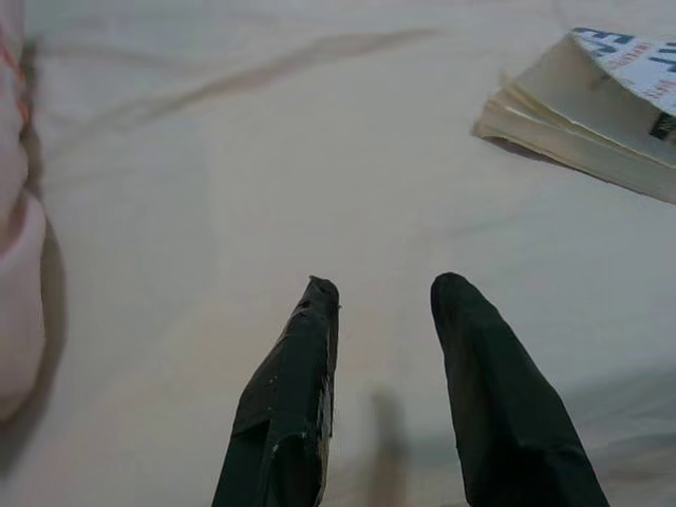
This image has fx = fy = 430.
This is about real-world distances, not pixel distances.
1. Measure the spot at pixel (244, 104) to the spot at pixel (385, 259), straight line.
8.1 inches
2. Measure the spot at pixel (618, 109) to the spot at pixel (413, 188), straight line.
4.5 inches
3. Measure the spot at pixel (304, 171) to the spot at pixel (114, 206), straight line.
5.1 inches
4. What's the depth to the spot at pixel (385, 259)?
8.7 inches
